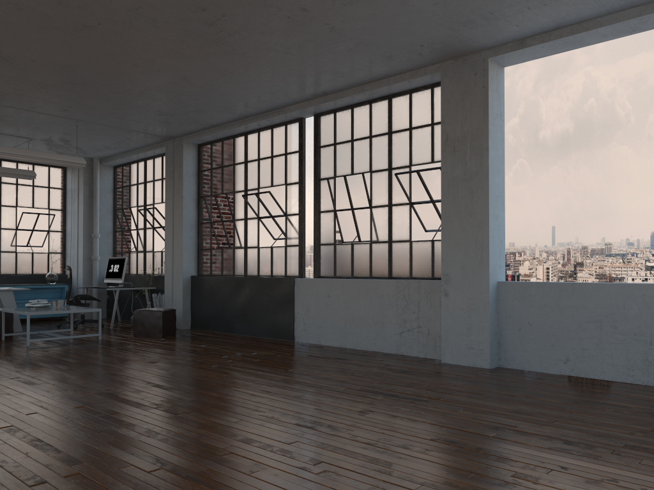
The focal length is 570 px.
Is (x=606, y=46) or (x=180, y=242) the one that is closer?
(x=180, y=242)

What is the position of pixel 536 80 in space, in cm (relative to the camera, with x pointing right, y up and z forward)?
(1232, 1066, 3336)

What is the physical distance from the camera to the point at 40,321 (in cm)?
1103

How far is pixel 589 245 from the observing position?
30037 mm

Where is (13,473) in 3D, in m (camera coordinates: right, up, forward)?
(-1.54, -1.05, 2.79)

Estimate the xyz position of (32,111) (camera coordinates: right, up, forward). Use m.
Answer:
(-4.19, 2.12, 8.07)

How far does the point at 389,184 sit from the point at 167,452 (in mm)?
4648

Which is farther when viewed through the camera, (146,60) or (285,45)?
(146,60)

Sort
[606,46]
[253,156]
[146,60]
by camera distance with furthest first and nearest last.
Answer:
[606,46]
[253,156]
[146,60]

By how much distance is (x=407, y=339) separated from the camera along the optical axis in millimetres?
6636

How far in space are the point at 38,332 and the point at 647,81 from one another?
2900 cm

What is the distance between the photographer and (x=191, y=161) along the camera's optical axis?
9677 mm

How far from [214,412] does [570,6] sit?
442cm

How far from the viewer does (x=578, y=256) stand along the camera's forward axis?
30.7 m

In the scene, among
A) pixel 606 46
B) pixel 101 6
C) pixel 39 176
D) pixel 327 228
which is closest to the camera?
pixel 101 6

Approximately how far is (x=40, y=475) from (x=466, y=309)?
4.29 metres

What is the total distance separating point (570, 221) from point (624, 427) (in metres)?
30.0

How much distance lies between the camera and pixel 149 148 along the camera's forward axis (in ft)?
33.8

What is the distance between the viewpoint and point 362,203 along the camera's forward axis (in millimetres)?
7280

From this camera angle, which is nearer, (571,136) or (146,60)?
(146,60)

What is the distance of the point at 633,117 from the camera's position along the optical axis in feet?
91.5

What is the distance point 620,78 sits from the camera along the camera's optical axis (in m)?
28.5

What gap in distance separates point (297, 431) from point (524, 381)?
8.30 feet
